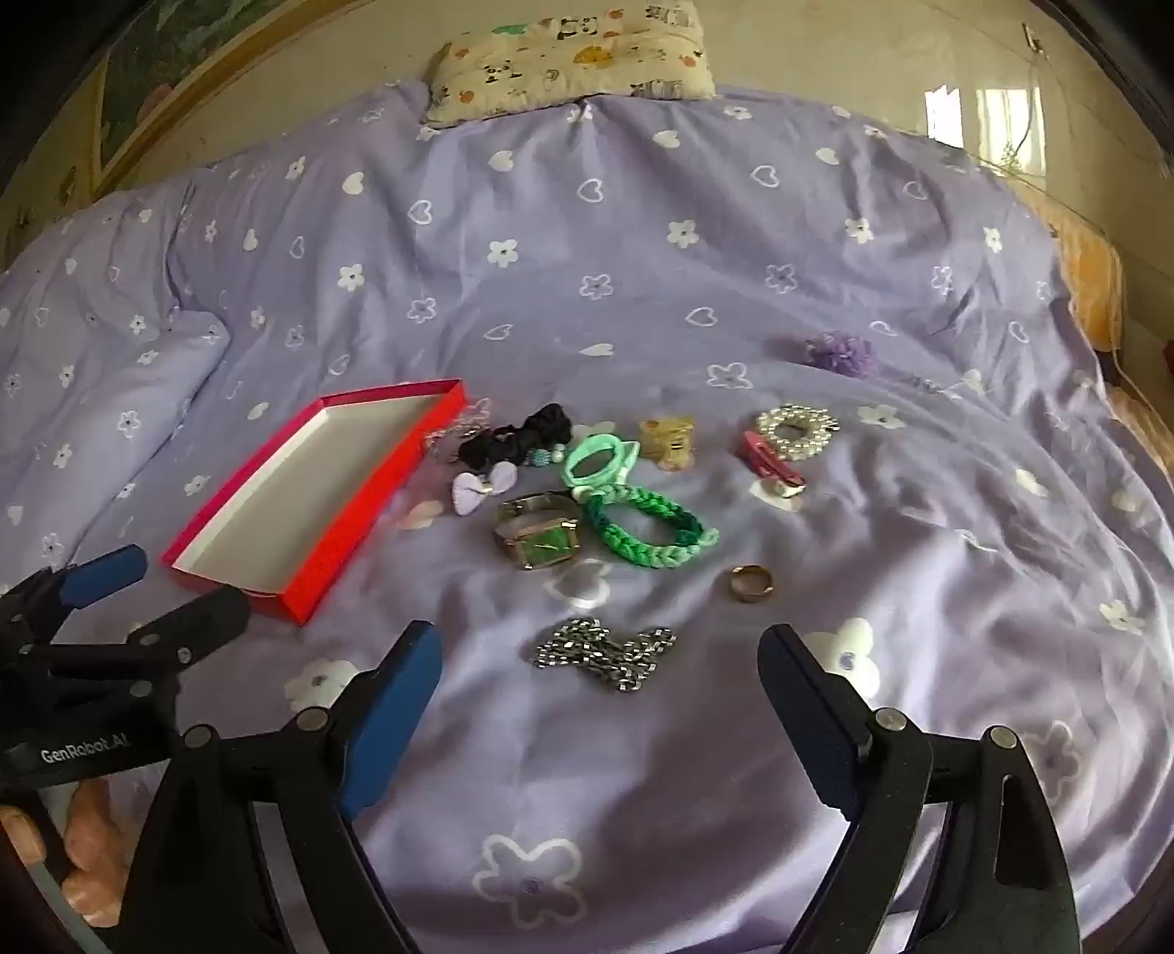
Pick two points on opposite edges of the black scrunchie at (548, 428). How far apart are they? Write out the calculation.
Physical size ≈ 8.3 cm
Edge pixels: (464, 463), (569, 420)
Size in the image = √((569 - 464)² + (463 - 420)²) = 113 px
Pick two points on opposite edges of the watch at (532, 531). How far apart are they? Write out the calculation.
Physical size ≈ 5.0 cm
Edge pixels: (494, 539), (579, 523)
Size in the image = √((579 - 494)² + (539 - 523)²) = 86 px
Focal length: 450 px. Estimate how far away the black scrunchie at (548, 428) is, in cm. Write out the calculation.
Depth = focal length × physical size / size in the image = 450 × 8.3 / 113 = 33.1 cm
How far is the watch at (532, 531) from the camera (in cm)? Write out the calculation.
Depth = focal length × physical size / size in the image = 450 × 5.0 / 86 = 26.2 cm
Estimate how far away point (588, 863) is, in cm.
11.8
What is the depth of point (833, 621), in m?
0.17
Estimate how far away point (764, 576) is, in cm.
21.8
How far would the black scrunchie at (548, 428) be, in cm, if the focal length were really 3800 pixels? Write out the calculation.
Depth = focal length × physical size / size in the image = 3800 × 8.3 / 113 = 279.1 cm
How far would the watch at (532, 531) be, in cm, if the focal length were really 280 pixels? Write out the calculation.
Depth = focal length × physical size / size in the image = 280 × 5.0 / 86 = 16.3 cm
